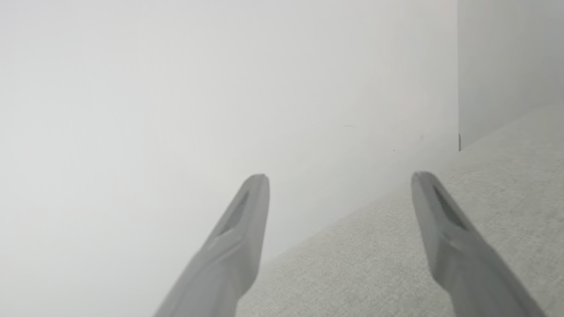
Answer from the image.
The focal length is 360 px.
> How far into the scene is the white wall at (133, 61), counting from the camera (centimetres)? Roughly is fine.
31
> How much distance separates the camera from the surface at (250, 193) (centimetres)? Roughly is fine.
10
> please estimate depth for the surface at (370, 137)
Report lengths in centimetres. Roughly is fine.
48
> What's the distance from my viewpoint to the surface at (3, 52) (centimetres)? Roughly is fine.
27
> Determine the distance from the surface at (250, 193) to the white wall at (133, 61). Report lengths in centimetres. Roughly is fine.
26
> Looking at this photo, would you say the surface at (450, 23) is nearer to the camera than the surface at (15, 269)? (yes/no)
No
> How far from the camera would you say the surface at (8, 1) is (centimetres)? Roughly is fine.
26
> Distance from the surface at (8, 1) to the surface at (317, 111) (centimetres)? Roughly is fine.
28
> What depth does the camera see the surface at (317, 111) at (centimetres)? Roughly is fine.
42
